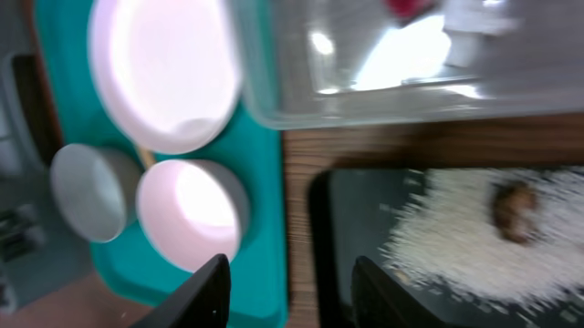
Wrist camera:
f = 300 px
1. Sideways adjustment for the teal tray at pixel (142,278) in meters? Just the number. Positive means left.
+0.21
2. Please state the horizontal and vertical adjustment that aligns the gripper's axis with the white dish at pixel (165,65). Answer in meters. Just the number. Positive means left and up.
(+0.13, +0.04)
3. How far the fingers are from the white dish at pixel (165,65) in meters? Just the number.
0.28
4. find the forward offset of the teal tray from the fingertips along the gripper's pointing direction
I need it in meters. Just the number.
0.24
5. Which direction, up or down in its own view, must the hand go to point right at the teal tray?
down
